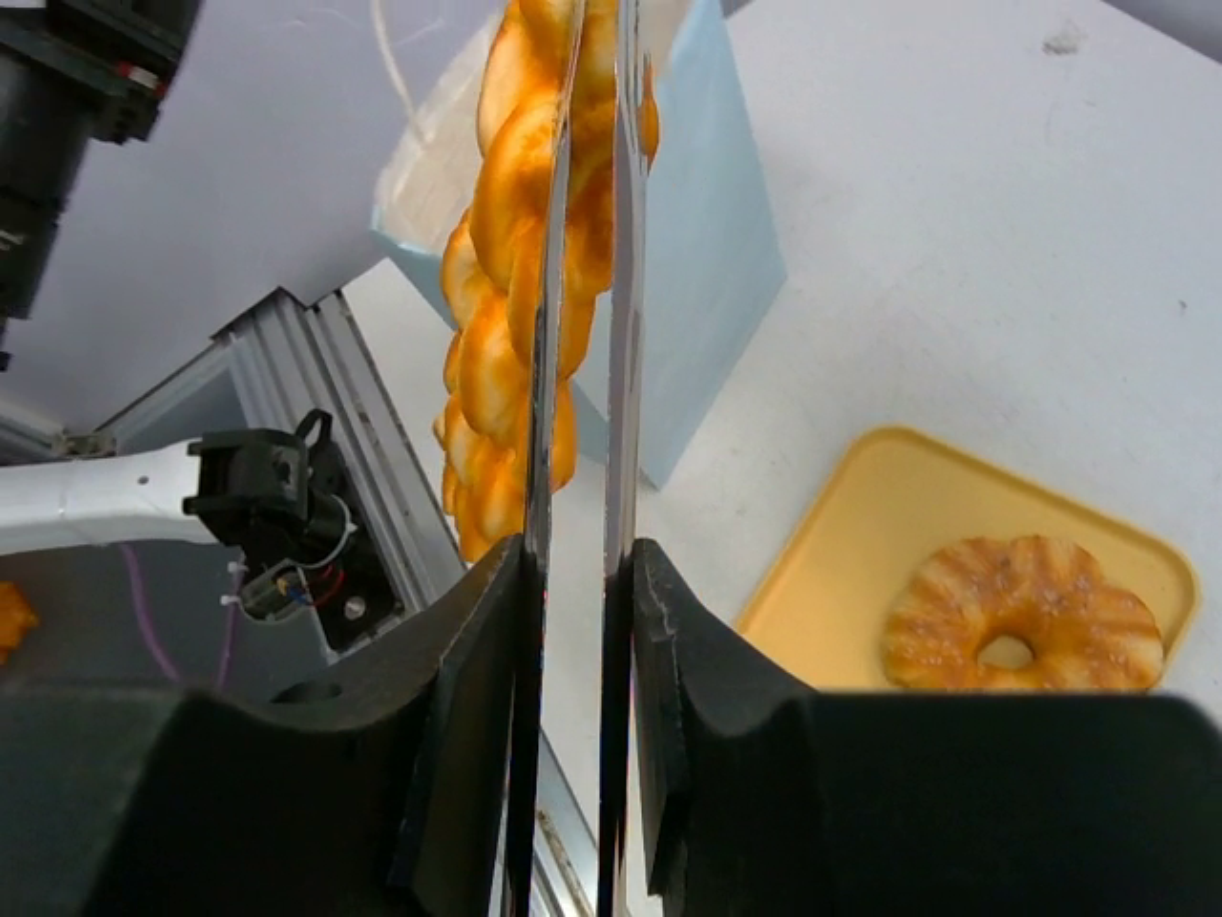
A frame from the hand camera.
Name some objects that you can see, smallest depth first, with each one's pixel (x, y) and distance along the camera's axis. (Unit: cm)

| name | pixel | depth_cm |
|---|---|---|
| light blue paper bag | [715, 268] | 48.6 |
| yellow tray | [896, 497] | 51.2 |

